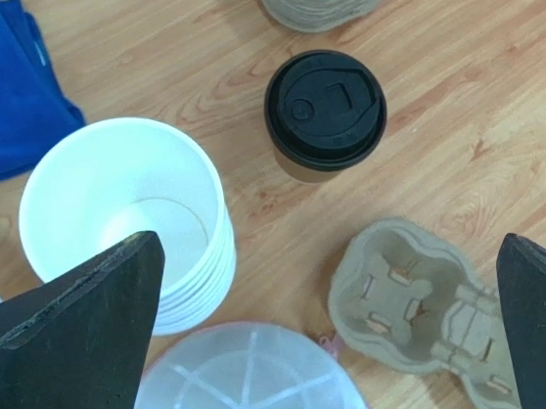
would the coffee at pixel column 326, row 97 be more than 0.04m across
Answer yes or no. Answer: Yes
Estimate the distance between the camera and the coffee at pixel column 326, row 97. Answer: Approx. 0.446m
